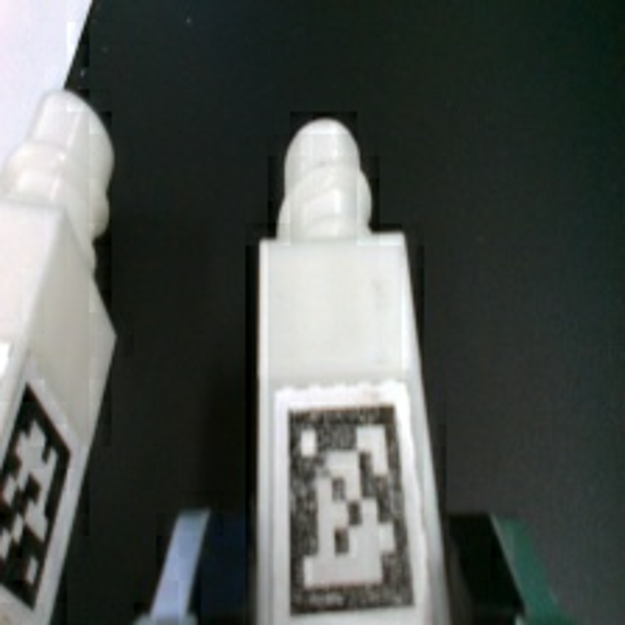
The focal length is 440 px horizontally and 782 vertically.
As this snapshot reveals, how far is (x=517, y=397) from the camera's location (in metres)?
0.112

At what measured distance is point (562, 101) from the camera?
0.146 metres

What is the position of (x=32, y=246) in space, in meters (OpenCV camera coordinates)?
(-0.057, -0.007, 0.088)

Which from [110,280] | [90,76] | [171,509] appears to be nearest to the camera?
[171,509]

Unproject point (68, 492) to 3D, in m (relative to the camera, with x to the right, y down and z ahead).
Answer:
(-0.055, 0.023, 0.098)

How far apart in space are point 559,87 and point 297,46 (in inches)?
3.50

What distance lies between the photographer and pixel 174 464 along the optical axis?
4.15 inches

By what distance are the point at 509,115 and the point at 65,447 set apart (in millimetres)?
137

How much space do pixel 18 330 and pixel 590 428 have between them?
0.417 ft

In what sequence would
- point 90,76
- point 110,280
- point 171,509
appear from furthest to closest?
point 90,76, point 110,280, point 171,509

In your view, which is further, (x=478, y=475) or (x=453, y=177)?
(x=453, y=177)

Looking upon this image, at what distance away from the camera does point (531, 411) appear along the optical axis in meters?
0.111

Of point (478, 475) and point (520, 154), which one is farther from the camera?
point (520, 154)

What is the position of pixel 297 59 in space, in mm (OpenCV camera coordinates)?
(-7, -48, 151)

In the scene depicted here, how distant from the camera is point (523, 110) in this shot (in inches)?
5.70

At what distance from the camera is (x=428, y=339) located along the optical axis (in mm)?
117

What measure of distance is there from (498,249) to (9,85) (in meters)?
0.158

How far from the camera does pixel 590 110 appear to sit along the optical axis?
14.5 centimetres

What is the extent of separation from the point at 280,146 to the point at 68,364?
7.0 cm

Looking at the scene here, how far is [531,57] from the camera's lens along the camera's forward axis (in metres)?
0.153

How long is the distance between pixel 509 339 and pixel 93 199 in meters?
0.108

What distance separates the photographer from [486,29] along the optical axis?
15.7 cm
